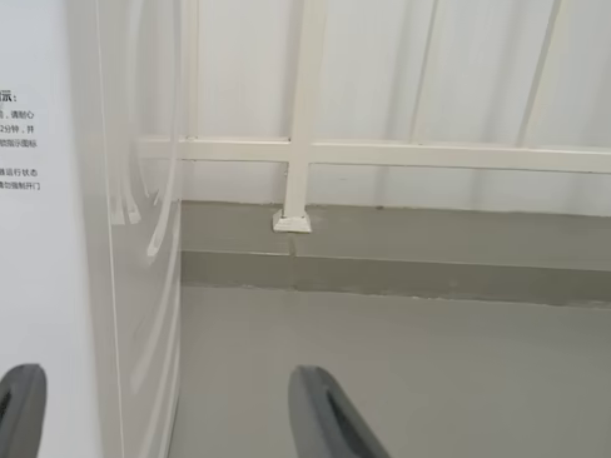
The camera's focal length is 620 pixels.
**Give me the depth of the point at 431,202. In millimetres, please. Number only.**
1302

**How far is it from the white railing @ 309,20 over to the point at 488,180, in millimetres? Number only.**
495

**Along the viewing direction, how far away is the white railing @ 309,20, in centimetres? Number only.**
101.8

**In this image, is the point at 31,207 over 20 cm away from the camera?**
Yes.

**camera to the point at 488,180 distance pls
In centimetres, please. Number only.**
129.4

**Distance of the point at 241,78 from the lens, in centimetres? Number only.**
110.5

